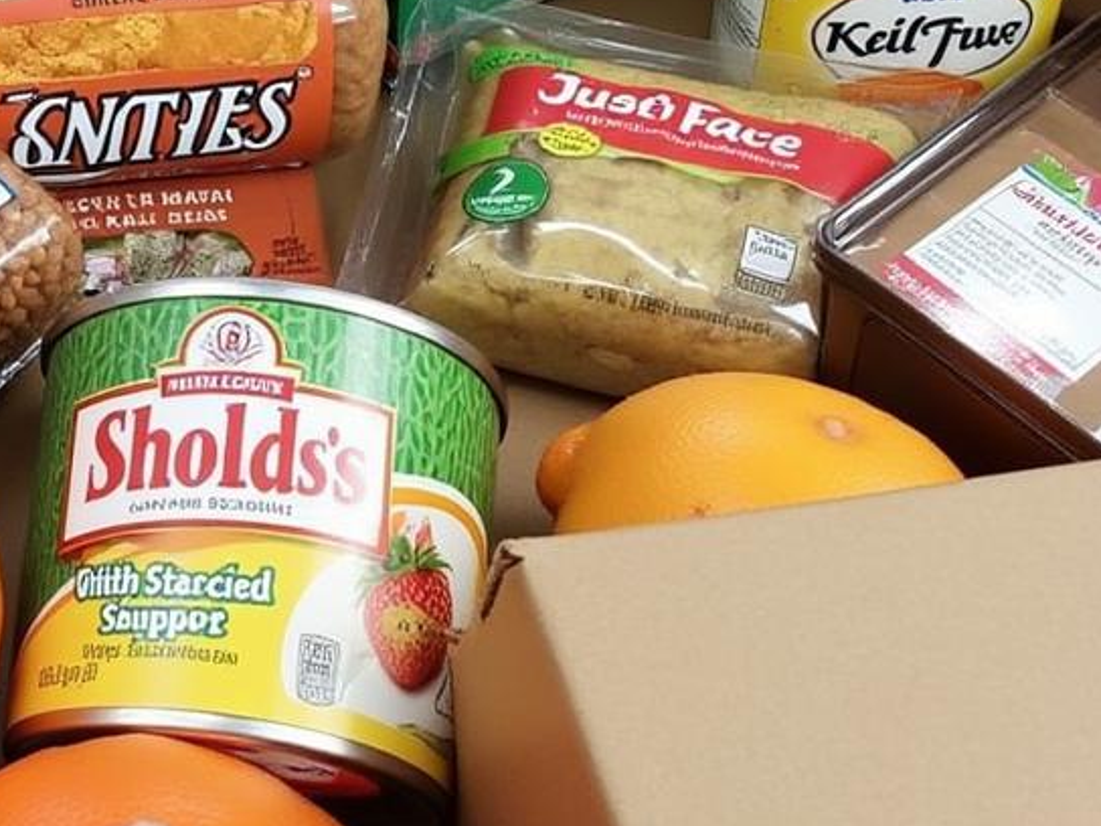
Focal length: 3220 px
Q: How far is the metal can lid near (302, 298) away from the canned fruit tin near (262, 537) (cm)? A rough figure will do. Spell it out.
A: five centimetres
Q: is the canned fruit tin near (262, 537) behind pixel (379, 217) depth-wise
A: no
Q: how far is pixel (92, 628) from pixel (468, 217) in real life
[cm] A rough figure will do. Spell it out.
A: fourteen centimetres
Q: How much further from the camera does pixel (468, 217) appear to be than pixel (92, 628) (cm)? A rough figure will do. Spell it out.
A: ten centimetres
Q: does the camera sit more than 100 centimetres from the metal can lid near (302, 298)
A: no
